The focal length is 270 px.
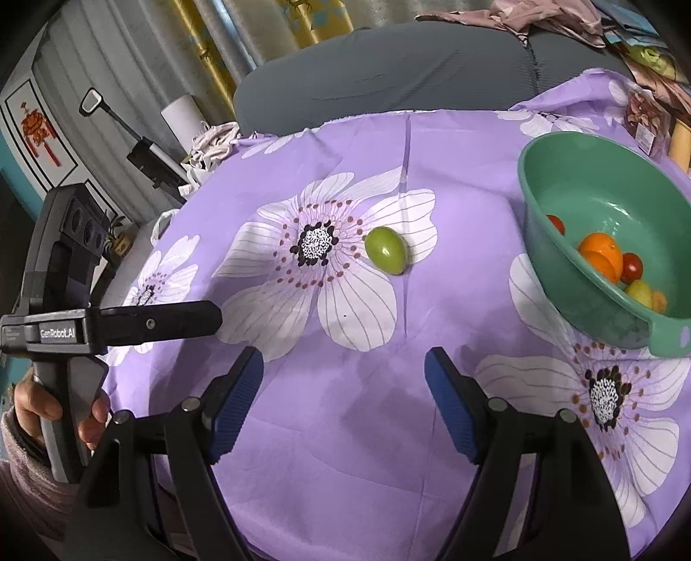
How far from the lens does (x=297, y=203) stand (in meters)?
0.283

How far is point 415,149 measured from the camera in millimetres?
330

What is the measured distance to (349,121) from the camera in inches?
18.87

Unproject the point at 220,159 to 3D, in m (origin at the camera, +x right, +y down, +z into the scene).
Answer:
(-0.352, -0.343, 0.620)

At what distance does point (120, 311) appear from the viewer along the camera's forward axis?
0.087 metres

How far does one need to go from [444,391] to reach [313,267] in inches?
7.55

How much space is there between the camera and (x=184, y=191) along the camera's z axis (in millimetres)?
855

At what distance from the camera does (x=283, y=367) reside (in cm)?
20.0

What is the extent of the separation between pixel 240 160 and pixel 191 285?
36.5 cm

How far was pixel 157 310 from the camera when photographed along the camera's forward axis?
0.340 ft

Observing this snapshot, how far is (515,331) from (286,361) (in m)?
0.168

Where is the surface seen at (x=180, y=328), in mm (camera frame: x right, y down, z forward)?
(-81, 23, 110)

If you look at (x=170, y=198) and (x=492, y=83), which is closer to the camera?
(x=492, y=83)

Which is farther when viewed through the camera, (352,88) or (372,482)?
(352,88)

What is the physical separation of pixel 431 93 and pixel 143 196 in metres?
2.098

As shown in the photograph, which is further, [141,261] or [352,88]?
[141,261]

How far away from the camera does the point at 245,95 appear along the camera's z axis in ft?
1.808

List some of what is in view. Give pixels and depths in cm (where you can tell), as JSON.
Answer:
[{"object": "green bowl", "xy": [557, 259], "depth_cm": 12.0}, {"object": "snack bag", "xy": [648, 121]}, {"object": "yellow-green fruit", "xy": [639, 291]}]
